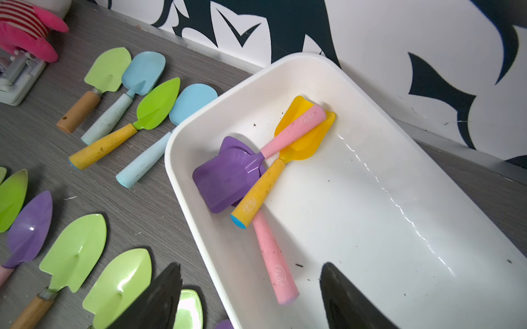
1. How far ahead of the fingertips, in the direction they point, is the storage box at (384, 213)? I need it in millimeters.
128
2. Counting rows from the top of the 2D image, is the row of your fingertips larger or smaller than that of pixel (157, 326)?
smaller
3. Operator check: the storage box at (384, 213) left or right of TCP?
right
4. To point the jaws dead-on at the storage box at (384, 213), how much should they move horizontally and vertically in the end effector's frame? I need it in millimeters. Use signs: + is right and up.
[170, -73]
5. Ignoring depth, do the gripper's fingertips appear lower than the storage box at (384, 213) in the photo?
yes
